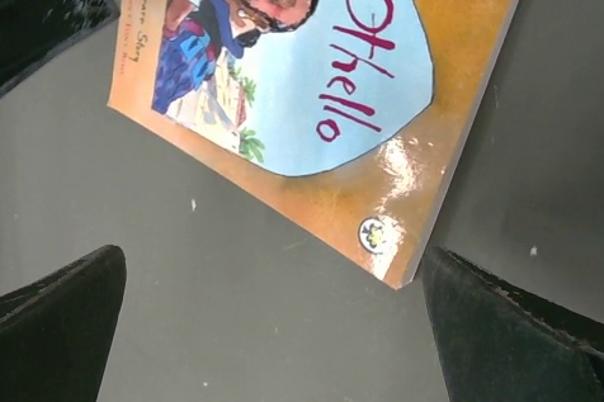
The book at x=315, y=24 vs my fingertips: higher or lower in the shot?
higher
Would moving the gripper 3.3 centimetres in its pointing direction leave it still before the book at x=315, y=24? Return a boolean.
true
